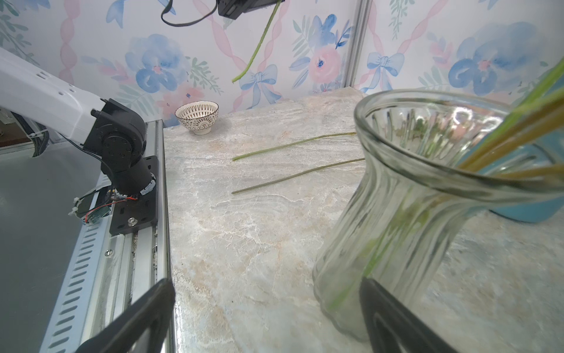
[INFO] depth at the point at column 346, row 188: 0.38 m
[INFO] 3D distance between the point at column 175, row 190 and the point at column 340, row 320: 0.34 m
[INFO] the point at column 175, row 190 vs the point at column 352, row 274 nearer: the point at column 352, row 274
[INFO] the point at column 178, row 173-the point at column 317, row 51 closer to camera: the point at column 178, row 173
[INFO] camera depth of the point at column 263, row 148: 0.49 m
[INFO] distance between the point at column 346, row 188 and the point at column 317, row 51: 0.55 m
